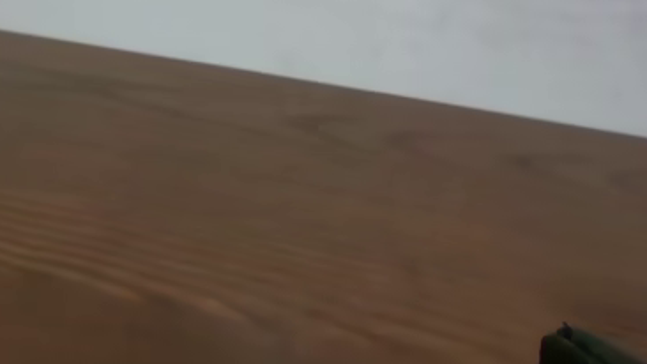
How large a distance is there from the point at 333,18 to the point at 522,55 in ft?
0.641

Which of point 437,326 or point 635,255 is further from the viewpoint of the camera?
point 635,255

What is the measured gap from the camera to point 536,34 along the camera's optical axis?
1.913ft

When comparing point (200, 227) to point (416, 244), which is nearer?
point (200, 227)

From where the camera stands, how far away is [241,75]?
626mm

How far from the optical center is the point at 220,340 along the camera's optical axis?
317mm

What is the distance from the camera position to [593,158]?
1.967 feet

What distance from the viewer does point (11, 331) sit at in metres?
0.293

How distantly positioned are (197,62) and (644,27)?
0.453 metres

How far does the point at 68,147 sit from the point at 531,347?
36.5 centimetres

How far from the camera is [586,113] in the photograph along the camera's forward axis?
24.90 inches

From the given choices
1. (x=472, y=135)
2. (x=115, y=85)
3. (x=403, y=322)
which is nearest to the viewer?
(x=403, y=322)

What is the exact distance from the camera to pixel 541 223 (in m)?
0.479

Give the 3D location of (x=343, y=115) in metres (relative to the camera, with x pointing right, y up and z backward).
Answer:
(0.019, 0.067, -0.583)

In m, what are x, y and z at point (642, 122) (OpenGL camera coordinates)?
(0.336, 0.064, -0.638)

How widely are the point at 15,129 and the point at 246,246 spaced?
23.5 cm

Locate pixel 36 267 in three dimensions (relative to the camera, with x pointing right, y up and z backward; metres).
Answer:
(-0.174, -0.052, -0.335)

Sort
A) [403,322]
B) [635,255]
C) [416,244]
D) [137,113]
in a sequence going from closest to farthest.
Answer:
[403,322] < [416,244] < [635,255] < [137,113]

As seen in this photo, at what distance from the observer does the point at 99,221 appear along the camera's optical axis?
1.253ft

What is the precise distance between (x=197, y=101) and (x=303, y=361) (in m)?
0.318

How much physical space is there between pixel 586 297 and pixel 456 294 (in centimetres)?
9.3

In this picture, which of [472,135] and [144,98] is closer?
[144,98]

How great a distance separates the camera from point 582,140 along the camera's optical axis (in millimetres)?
632
